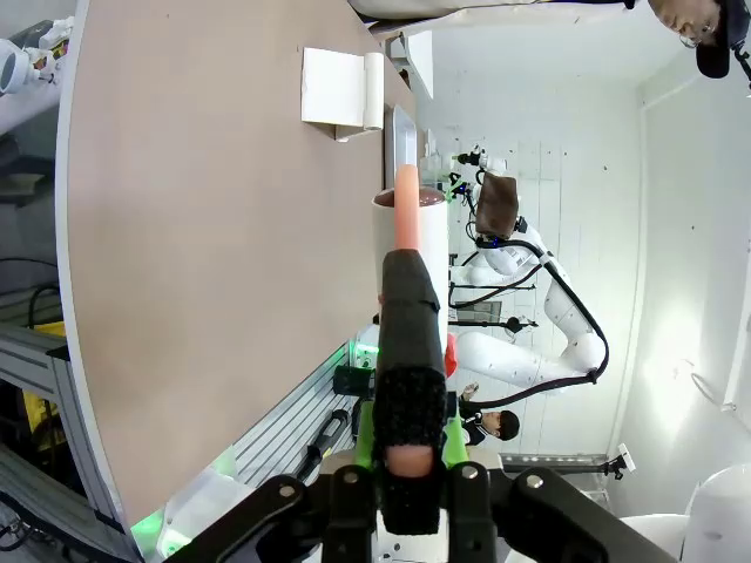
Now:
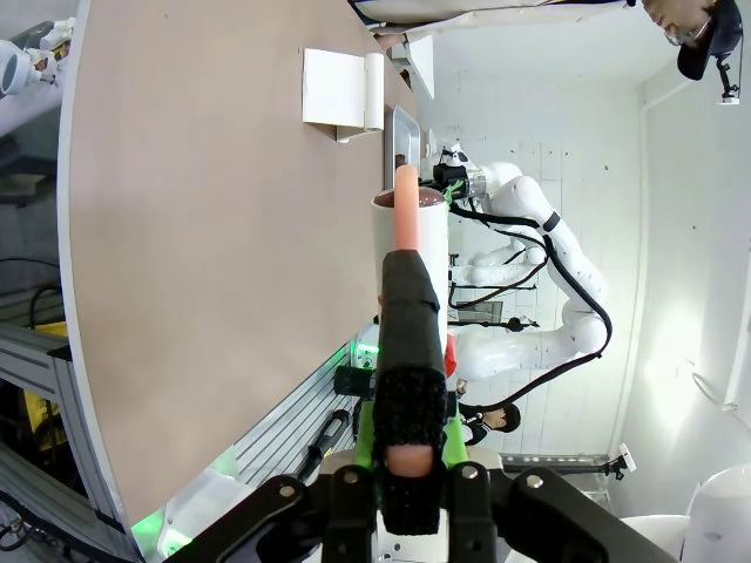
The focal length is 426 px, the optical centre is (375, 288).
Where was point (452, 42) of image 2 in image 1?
[451, 43]
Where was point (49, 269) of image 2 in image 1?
[49, 268]
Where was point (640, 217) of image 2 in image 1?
[639, 217]
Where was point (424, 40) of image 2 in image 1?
[419, 38]
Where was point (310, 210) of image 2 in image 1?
[309, 210]
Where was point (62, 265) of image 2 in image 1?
[60, 265]
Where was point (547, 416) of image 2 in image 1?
[546, 416]
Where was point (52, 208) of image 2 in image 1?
[50, 207]
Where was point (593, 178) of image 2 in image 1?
[592, 179]
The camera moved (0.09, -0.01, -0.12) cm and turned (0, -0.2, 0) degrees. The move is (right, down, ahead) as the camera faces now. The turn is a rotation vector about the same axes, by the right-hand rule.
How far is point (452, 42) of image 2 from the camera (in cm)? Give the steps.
Match in image 1: (451, 43)
Lens distortion: too large to triangulate
Estimated depth ≈ 324.9 cm
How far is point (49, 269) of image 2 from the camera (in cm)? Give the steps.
Match in image 1: (49, 268)
Lens distortion: too large to triangulate
Estimated depth ≈ 92.9 cm
